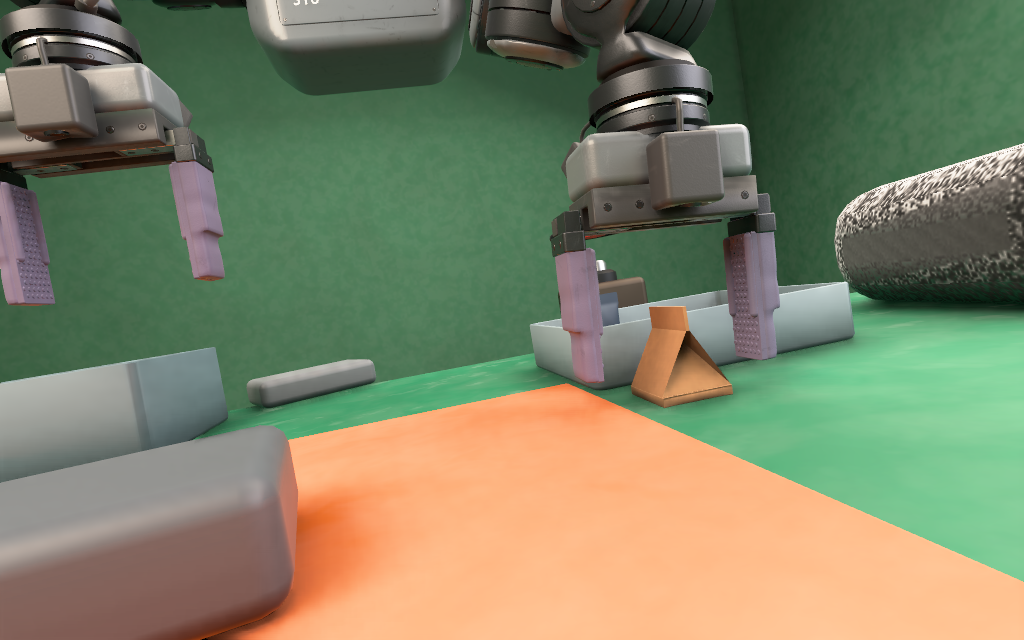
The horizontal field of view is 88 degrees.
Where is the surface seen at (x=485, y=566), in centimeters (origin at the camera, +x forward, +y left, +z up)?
(14.4, 0.7, -6.7)

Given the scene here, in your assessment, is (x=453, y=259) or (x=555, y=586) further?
(x=453, y=259)

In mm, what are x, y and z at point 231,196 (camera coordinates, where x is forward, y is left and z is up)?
(2318, 1227, 540)

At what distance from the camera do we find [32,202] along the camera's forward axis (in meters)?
0.34

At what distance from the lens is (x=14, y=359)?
216.5 cm

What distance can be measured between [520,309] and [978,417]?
2.38 m

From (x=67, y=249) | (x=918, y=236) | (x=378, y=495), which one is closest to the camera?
(x=378, y=495)

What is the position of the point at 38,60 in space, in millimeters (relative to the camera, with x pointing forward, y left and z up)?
(307, 274, 150)

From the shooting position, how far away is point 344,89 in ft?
2.96

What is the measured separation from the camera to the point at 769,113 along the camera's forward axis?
2.65 m

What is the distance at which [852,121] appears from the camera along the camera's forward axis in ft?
7.22

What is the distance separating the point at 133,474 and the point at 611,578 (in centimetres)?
13.8

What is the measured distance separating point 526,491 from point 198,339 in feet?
8.23

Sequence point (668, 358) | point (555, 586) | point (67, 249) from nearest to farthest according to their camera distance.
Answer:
point (555, 586)
point (668, 358)
point (67, 249)

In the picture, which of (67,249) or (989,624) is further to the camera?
(67,249)

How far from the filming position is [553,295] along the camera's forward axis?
8.568 ft

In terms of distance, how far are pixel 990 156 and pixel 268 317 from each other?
7.952 feet

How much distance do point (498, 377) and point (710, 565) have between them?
1.306 ft

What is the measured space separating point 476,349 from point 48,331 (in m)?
1.78

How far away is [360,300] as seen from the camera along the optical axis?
243.1 cm

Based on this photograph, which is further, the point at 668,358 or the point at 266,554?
the point at 668,358

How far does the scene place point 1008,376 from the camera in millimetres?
255

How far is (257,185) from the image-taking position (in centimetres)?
233.8
